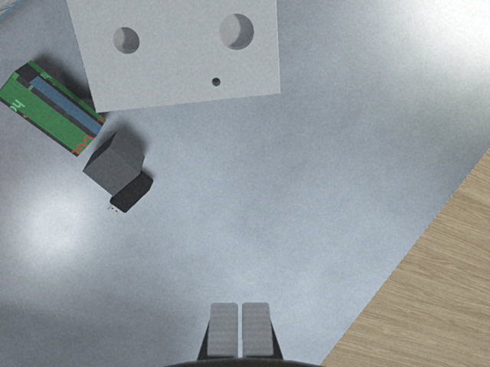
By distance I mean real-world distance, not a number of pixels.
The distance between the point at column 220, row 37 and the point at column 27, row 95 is 11.3 centimetres.
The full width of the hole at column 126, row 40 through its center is 1.4 centimetres.
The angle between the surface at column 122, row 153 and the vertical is 1 deg.
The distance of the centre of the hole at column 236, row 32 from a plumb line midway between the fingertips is 4.8 centimetres.
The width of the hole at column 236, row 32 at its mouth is 1.9 centimetres.
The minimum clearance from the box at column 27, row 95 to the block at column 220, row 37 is 1.1 centimetres.
